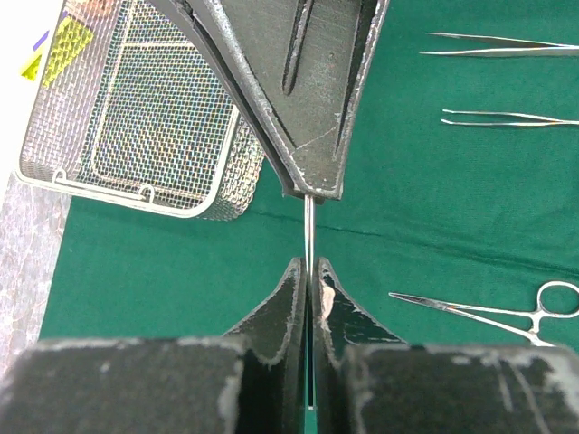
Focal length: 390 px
Check the photo: how much farther is pixel (408, 51) than pixel (316, 131)?
(A) 29.8 cm
(B) 19.0 cm
B
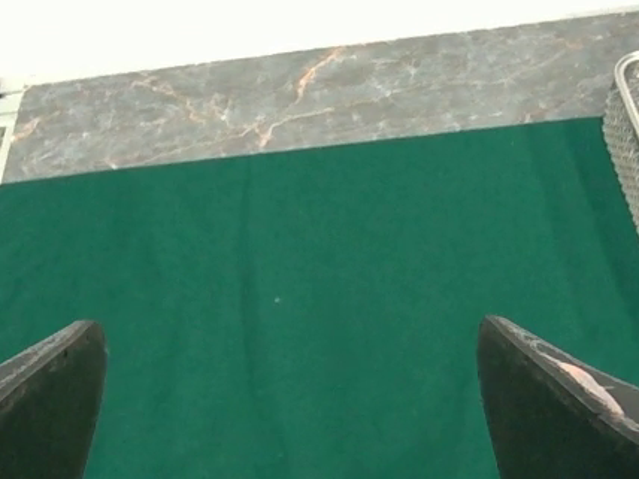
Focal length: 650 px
Check the photo: how much farther is pixel (23, 166) than pixel (179, 339)?
(A) 6.9 cm
(B) 4.3 cm
(C) 11.2 cm
C
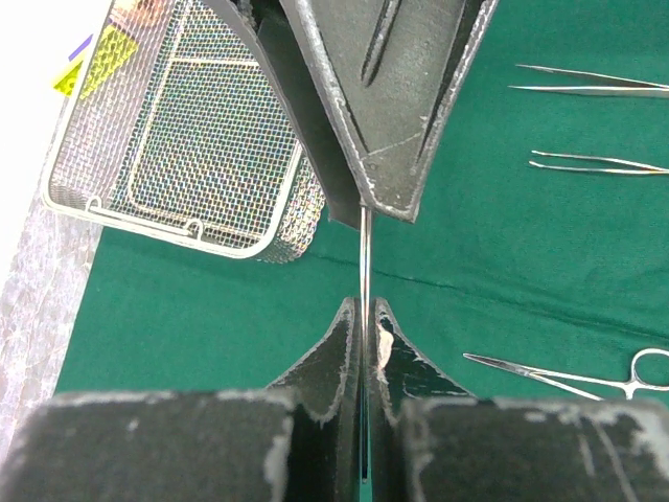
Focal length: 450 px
Check the photo: how much farther is pixel (190, 83) than pixel (305, 277)?
(A) 6.3 cm
(B) 4.2 cm
(C) 9.7 cm
C
